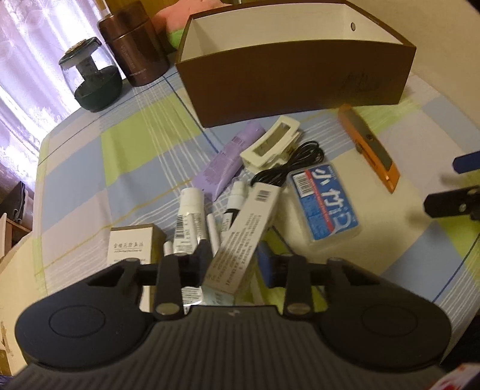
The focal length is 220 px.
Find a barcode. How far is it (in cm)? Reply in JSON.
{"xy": [304, 186], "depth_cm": 21.7}
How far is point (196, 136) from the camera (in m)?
0.326
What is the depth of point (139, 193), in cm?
29.0
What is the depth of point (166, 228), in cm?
25.8
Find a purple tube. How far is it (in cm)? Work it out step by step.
Location: (222, 168)
Opposite edges: (221, 150), (241, 166)
Span in the image = √((241 − 221)² + (166 − 150)²) = 26 px
Real span ≈ 3.1 cm
Distance = focal length × real span / span in the image = 220 × 3.1 / 26 = 26.2 cm
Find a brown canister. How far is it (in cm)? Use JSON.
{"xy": [129, 33], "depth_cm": 33.3}
